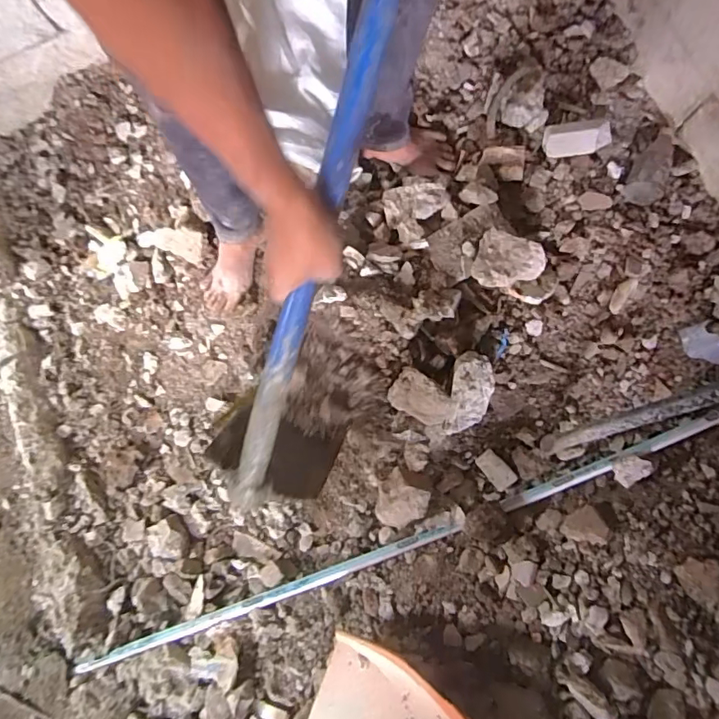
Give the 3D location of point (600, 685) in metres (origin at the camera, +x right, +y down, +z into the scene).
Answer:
(0.350, 0.474, 0.711)

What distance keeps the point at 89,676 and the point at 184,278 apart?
2.384 ft

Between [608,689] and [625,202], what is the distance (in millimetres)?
798

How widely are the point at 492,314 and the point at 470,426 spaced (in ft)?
0.675

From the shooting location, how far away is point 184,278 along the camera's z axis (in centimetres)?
93.8

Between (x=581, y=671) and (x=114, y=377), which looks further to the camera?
(x=114, y=377)

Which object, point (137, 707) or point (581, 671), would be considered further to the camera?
point (137, 707)

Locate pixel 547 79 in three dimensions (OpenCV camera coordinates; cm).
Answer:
(35.8, -53.3, 92.5)

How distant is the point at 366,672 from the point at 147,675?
38.9 cm

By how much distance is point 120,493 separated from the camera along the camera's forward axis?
0.924 meters

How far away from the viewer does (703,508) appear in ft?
2.640

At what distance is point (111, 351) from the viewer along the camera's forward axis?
3.254 feet

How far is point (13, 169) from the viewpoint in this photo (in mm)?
1045

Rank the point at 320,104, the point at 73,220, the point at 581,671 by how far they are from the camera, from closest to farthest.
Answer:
the point at 581,671, the point at 320,104, the point at 73,220

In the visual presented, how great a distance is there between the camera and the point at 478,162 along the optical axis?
0.933 meters

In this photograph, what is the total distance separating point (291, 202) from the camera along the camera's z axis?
0.431 meters

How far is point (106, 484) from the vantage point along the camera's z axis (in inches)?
36.26

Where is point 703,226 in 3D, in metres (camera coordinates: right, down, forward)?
(0.617, -0.238, 0.872)

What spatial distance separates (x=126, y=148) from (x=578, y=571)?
115.2 cm

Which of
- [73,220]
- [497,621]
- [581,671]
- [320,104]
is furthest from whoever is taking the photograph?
[73,220]

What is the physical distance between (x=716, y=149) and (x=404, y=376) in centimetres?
67.0

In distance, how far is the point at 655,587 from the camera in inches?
29.82

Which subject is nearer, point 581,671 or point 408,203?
point 581,671
